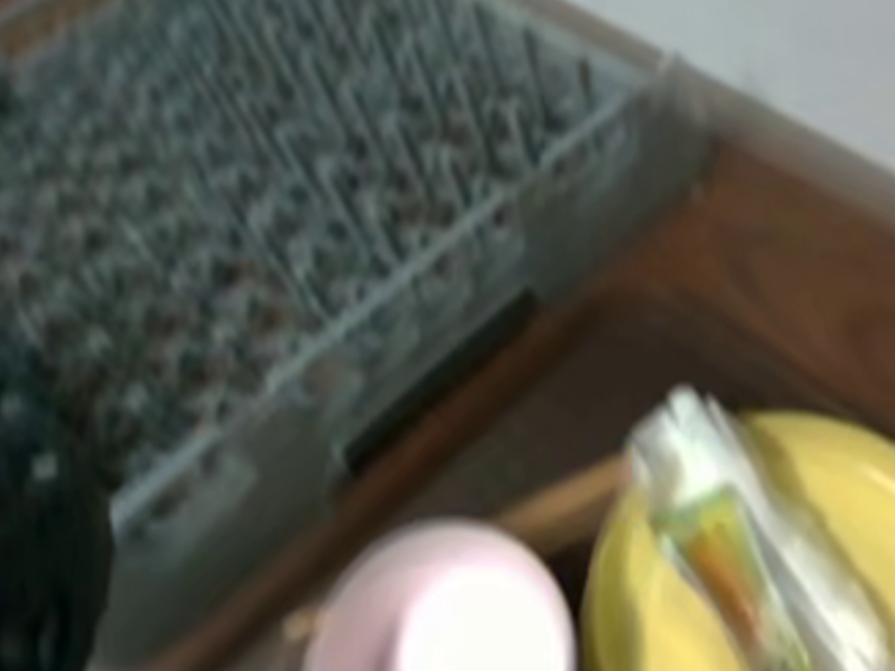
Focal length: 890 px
The distance from the fingertips to the round yellow plate at 663,666 is 36.8 centimeters.
